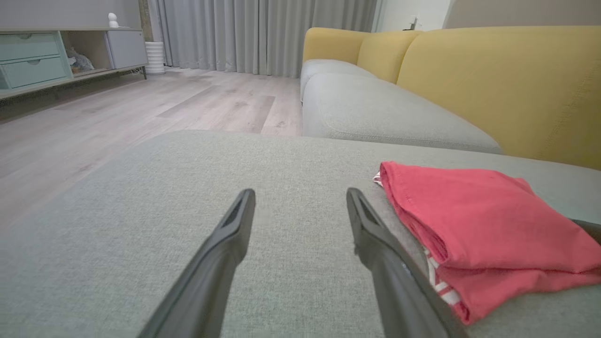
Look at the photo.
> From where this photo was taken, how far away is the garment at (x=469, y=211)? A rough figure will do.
8 in
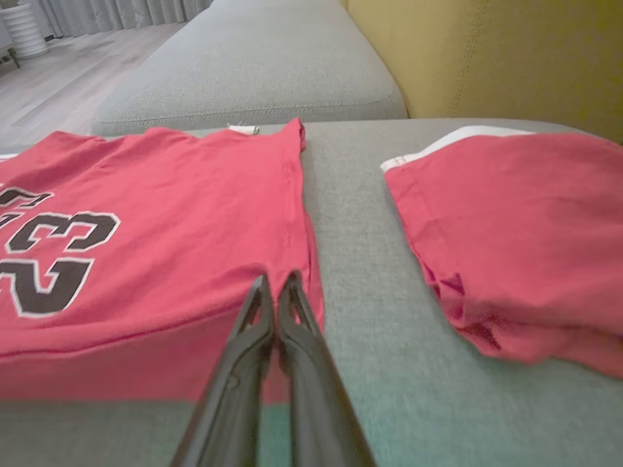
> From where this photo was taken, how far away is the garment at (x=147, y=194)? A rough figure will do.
9 in
